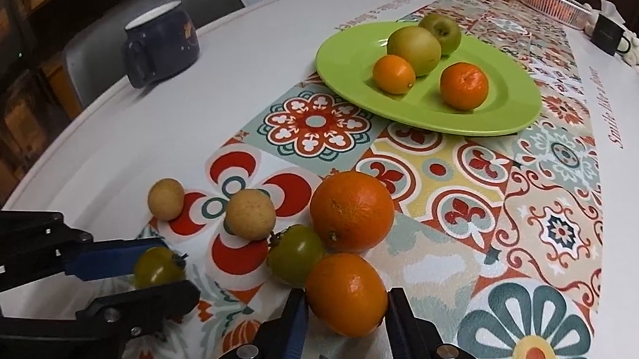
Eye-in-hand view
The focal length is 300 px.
(1) If the orange at pixel (346, 292) drifted to the left in the image and the dark blue mug didn't move, would the two get closer horizontally?
Solution: Yes
(2) Starting at the middle of the photo, does the path to the dark blue mug head away from or towards the left border?
Solution: Towards
(3) By the rule that equal-sized things look smaller with distance, which of two equal-sized objects at these positions would seem largest, the dark blue mug or the orange at pixel (346, 292)?
Solution: The orange
(4) A rope from the camera is just long enough to reach the orange at pixel (346, 292). Would it reach the dark blue mug too?
Solution: No
(5) Suppose the image is mirrored top-to-bottom; is the orange at pixel (346, 292) then positioned lower in it than the dark blue mug?
Solution: No
